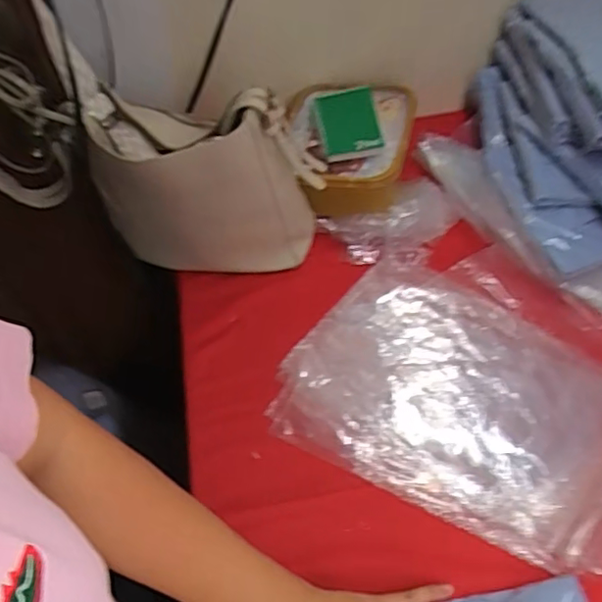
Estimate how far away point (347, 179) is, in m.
0.756
